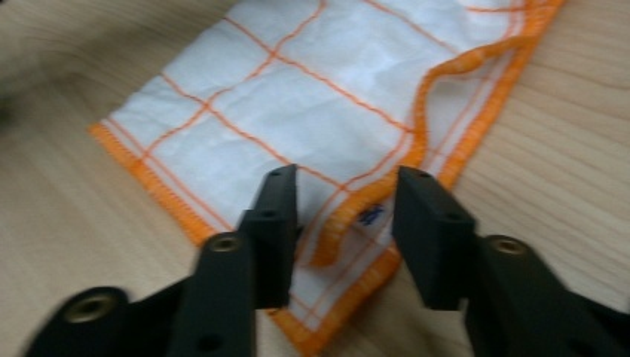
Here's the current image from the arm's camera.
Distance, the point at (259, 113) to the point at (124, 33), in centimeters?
roughly 13.5 centimeters

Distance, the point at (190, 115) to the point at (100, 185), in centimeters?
roughly 5.2 centimeters

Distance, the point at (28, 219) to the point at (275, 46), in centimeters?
roughly 14.0 centimeters

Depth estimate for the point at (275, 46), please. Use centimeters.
It's 16.2 centimeters away.

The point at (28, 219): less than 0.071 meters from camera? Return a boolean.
false

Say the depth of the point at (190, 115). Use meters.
Its depth is about 0.153 meters.

